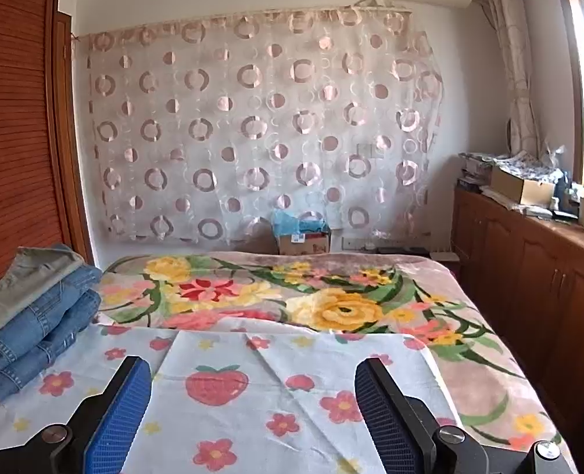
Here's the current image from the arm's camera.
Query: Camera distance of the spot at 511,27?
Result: 1.52 metres.
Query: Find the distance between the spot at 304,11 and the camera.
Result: 1.83 metres.
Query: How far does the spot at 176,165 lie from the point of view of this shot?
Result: 2.08 metres.
